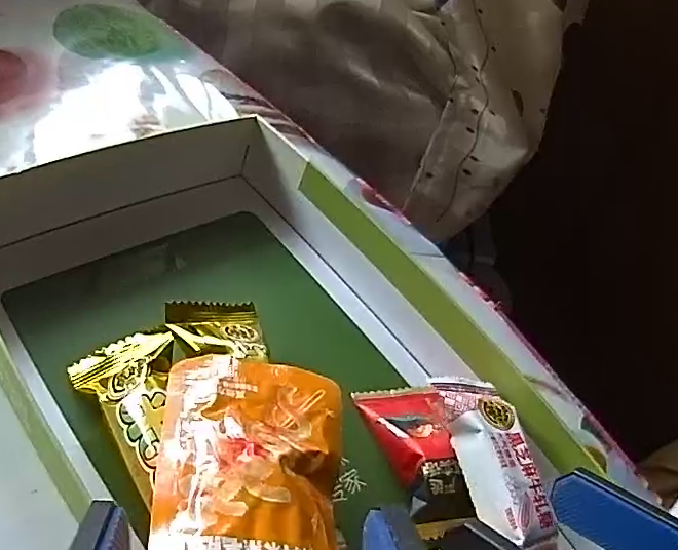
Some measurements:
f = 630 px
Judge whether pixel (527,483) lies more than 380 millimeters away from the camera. No
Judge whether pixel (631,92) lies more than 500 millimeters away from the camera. Yes
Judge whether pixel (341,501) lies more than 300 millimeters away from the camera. No
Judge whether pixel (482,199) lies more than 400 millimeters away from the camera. Yes
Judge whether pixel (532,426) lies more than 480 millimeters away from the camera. No
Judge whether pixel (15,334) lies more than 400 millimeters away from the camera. No
